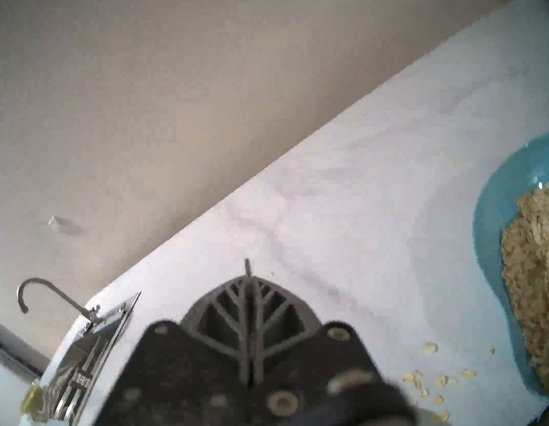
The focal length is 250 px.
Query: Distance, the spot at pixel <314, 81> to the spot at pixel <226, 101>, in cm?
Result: 29.5
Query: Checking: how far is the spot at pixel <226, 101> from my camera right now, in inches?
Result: 32.1
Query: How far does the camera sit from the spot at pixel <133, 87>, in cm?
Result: 77.3
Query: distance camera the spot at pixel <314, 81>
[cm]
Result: 79.2
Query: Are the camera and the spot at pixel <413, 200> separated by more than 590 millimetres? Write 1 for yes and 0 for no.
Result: 0
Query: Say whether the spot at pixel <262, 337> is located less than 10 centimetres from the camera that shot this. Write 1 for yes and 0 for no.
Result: 1
